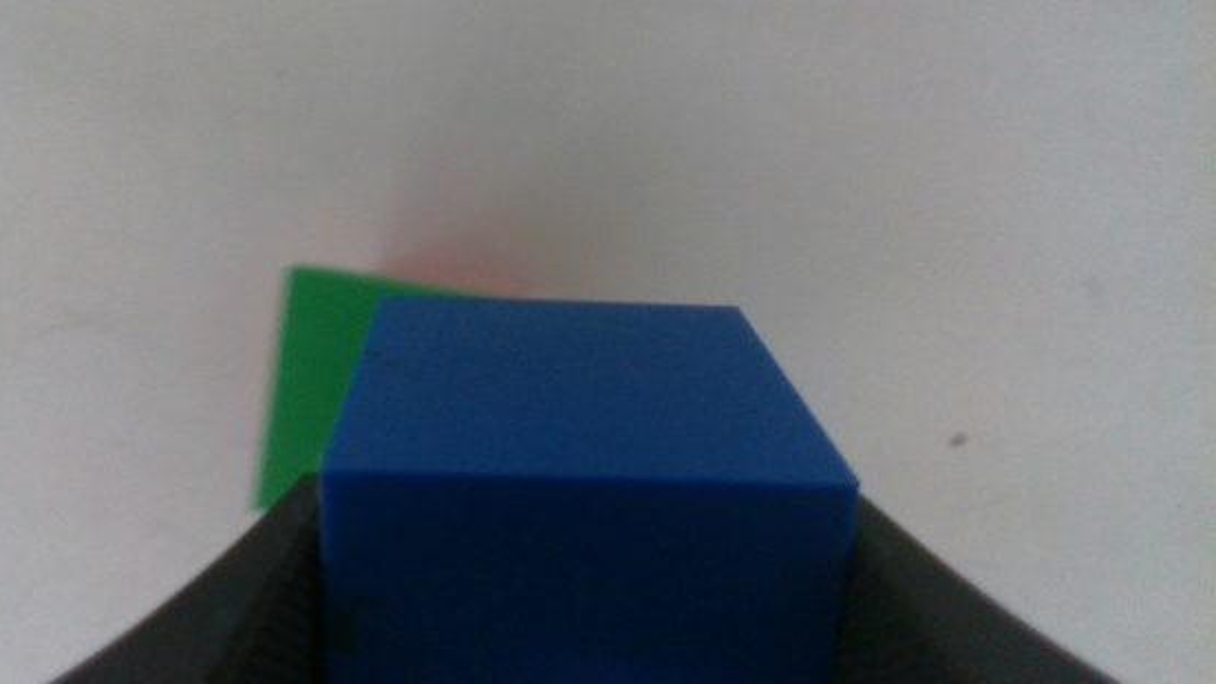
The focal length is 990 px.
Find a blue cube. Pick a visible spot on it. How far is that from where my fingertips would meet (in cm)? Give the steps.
Where the fingertips would meet: pixel (556, 561), depth ≈ 11.9 cm
Blue cube: pixel (590, 484), depth ≈ 9.7 cm
Forward = object depth - fingertip depth = 9.7 - 11.9 = -2.2 cm
Right of the fingertips ≈ 0.2 cm
Down from the fingertips ≈ -1.3 cm
Straight-line distance = sqrt(forward^2 + right^2 + down^2) = sqrt((-2.2)^2 + 0.2^2 + (-1.3)^2) = 2.6 cm
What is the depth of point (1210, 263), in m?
0.290
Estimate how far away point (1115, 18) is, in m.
0.292
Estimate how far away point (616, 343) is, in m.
0.140
